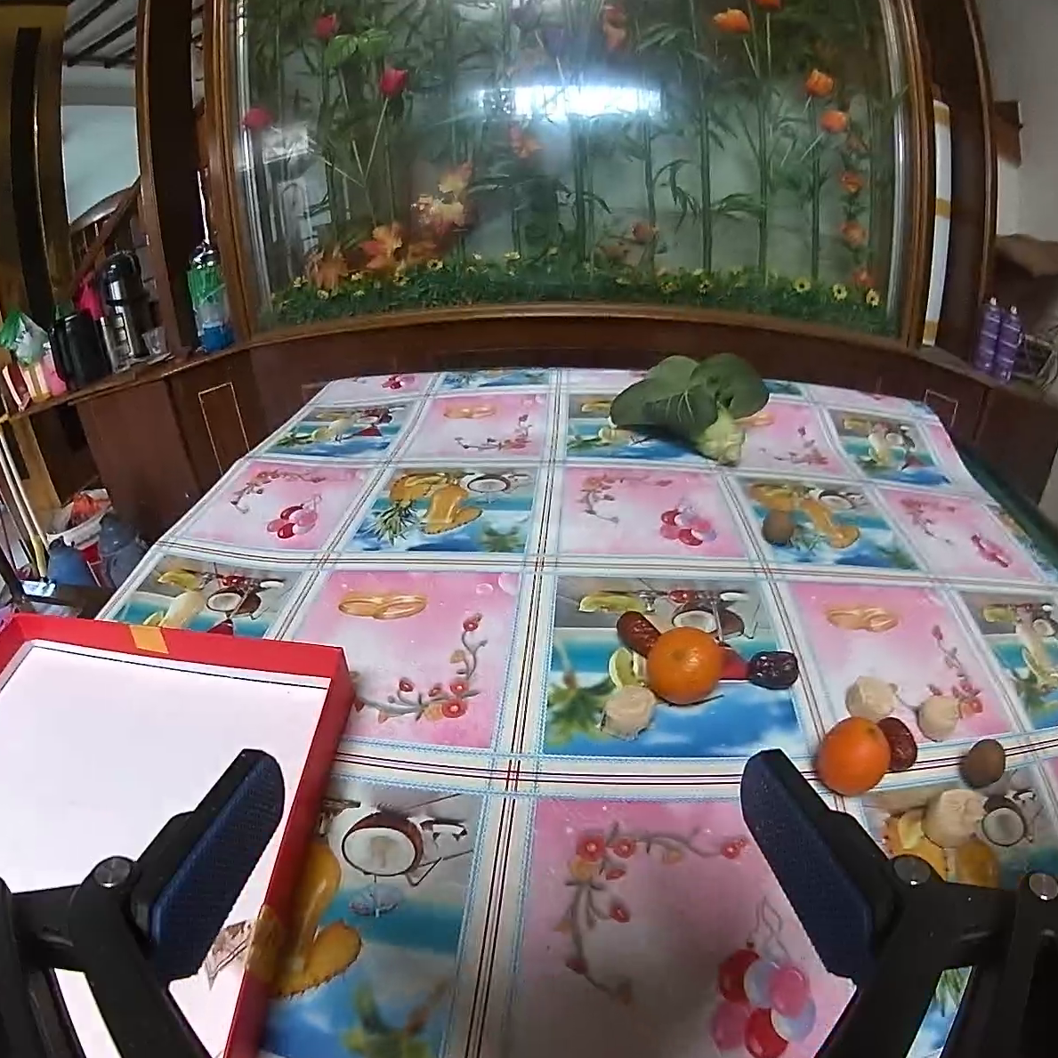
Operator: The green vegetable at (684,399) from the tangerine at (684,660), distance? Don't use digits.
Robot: Eleven inches.
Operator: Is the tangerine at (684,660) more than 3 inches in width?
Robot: No.
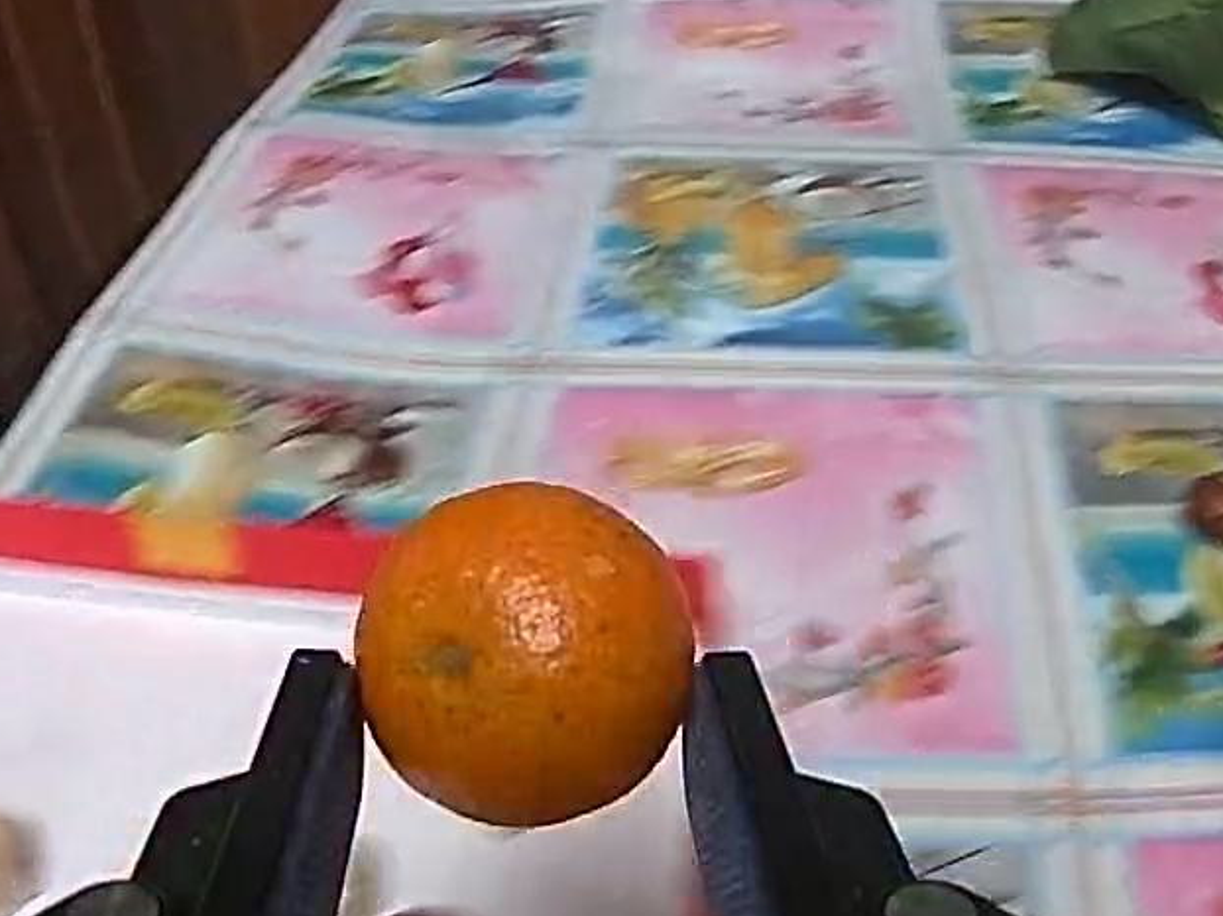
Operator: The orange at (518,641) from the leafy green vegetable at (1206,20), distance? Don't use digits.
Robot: Eighteen inches.
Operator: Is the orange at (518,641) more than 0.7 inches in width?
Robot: Yes.
